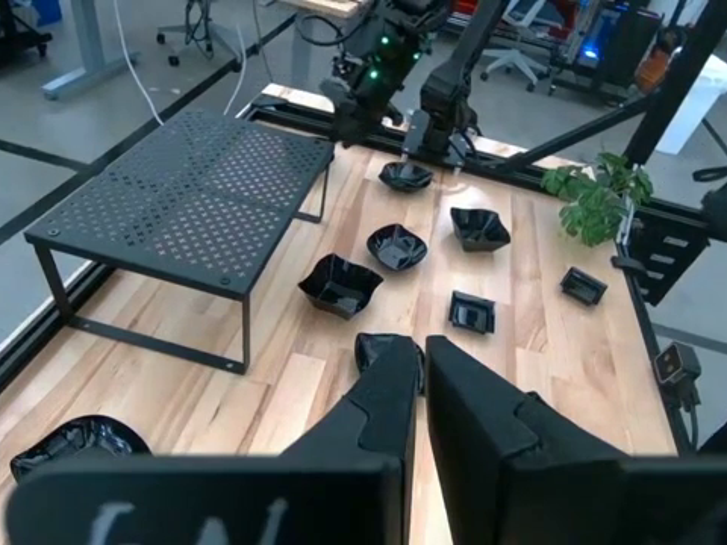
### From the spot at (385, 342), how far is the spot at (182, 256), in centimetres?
24.6

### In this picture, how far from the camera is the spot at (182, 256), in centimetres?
46.6

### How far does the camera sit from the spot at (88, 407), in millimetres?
482

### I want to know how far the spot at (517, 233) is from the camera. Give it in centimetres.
83.7

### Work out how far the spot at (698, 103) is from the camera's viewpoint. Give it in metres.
3.101

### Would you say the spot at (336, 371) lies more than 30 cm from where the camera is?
Yep

